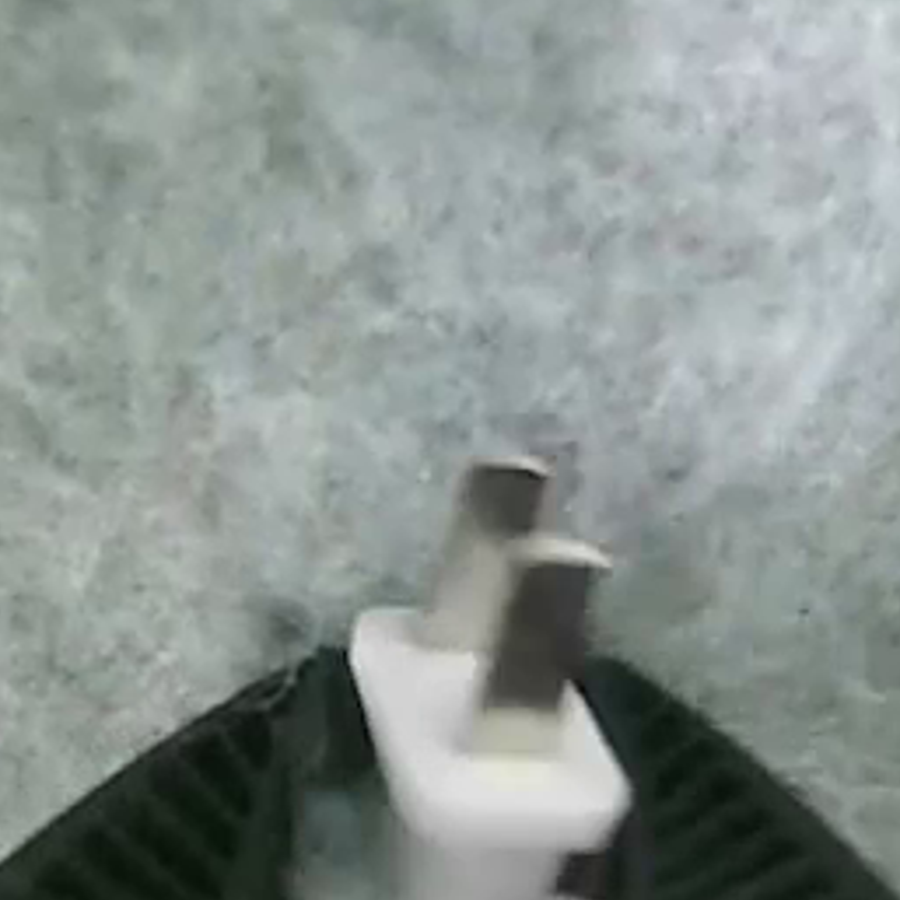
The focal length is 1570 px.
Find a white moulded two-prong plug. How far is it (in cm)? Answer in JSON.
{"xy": [509, 786], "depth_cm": 10.1}
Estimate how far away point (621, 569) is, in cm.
12.0
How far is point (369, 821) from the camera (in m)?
0.111
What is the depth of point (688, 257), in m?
0.112
